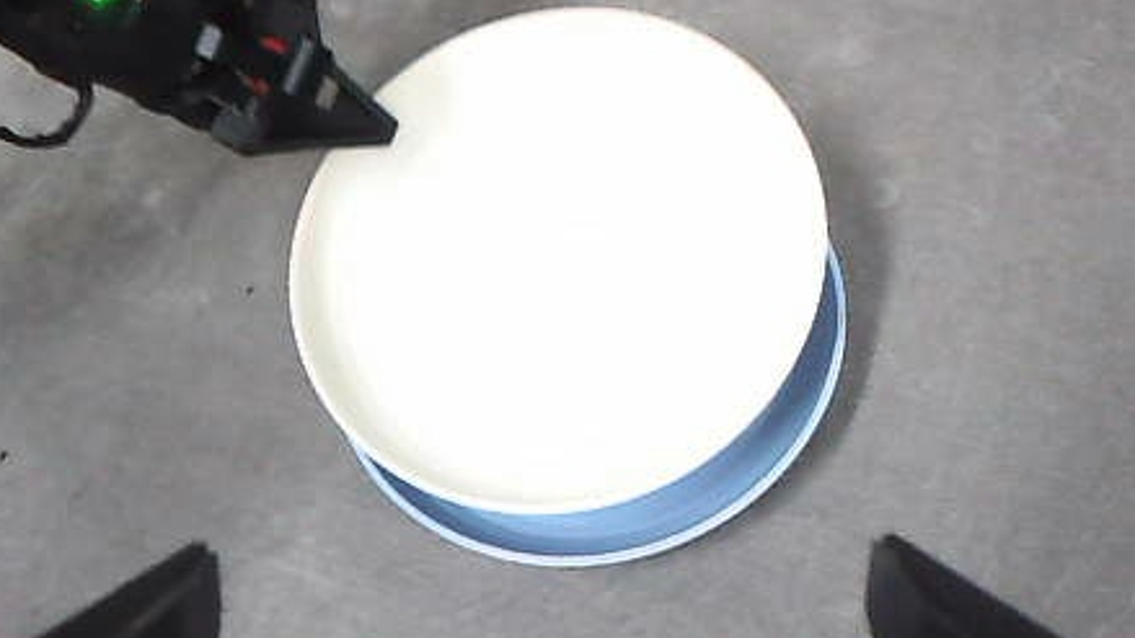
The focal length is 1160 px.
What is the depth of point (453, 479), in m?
0.39
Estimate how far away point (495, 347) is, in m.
0.42
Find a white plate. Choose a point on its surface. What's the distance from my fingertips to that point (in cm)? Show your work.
Where the fingertips would meet: at (552, 578), depth: about 12.3 cm
White plate: at (554, 254), depth: about 43.1 cm
Forward = object depth - fingertip depth = 43.1 - 12.3 = 30.8 cm
Right of the fingertips: about 0.3 cm
Down from the fingertips: about -4.6 cm
Straight-line distance = sqrt(forward^2 + right^2 + down^2) = sqrt(30.8^2 + 0.3^2 + (-4.6)^2) = 31.1 cm
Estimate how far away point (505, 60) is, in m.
0.45
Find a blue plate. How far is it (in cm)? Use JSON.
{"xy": [717, 497], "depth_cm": 40.8}
